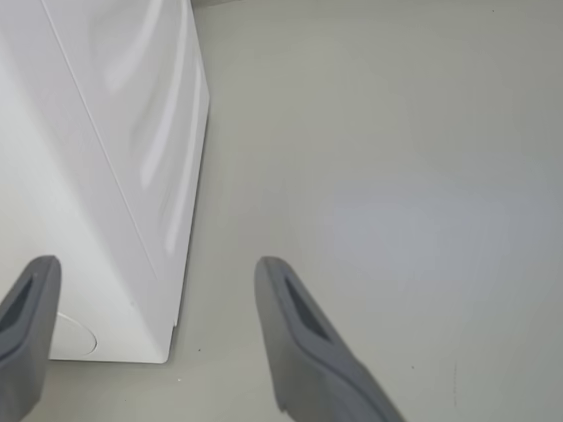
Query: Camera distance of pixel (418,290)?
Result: 484 millimeters
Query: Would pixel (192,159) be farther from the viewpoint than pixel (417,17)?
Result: no
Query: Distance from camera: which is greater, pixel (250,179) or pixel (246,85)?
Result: pixel (246,85)
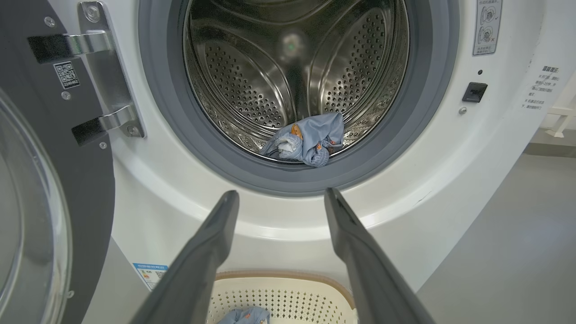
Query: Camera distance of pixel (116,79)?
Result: 219 millimeters
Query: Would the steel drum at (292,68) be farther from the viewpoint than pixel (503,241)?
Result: no
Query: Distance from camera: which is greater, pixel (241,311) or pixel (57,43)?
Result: pixel (241,311)
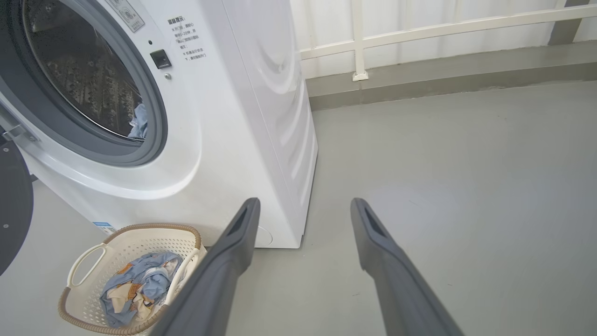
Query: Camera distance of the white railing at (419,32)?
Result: 886 millimeters
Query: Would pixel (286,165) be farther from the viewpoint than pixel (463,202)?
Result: no
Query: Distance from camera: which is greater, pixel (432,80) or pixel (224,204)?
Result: pixel (432,80)
